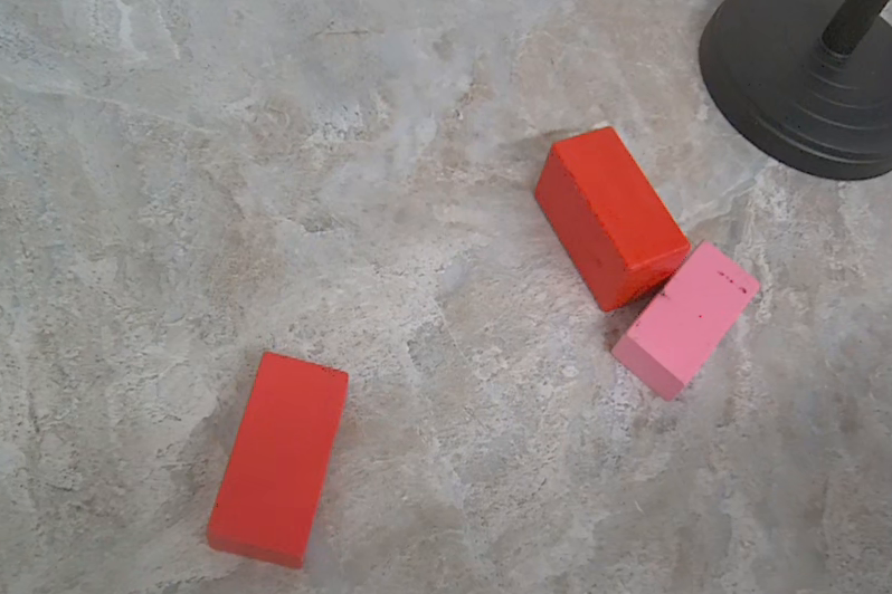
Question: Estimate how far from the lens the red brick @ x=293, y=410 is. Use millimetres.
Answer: Somewhere near 234 mm.

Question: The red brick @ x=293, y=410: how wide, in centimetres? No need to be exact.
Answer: 3 cm

